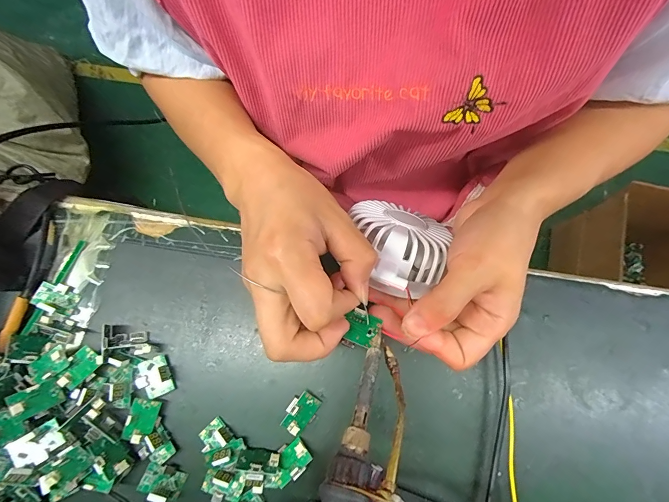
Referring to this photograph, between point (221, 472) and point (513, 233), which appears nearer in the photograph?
point (513, 233)

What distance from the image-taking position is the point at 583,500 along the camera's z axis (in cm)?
27.4

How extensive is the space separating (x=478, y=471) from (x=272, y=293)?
23.6 centimetres

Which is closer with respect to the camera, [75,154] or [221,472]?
[221,472]

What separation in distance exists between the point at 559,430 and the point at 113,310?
1.276 ft

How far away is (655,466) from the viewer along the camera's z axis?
0.916ft

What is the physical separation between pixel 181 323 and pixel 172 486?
0.123 m

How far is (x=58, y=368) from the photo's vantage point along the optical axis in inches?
10.58

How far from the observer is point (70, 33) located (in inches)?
44.62

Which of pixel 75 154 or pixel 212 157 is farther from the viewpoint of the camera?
pixel 75 154

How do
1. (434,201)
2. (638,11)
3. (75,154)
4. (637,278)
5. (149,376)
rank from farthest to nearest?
(637,278) → (75,154) → (434,201) → (149,376) → (638,11)

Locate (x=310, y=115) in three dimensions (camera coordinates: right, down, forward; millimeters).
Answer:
(-18, -98, 253)

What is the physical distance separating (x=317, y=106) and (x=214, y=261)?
16.0 cm

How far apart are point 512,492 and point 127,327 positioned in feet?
1.098

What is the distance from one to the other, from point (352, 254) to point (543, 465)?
246mm

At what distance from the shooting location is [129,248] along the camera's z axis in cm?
31.3

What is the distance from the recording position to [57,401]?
26.6 cm

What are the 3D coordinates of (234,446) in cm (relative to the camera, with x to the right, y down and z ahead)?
(-7.7, 15.0, 26.8)

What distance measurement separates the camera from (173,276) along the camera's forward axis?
12.12 inches

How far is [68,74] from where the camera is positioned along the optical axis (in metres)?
0.940

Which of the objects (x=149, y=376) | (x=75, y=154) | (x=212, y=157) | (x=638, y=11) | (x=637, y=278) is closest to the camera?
(x=638, y=11)

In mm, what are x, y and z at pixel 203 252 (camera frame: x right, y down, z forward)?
(-117, 1, 312)

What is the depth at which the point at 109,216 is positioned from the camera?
1.032ft
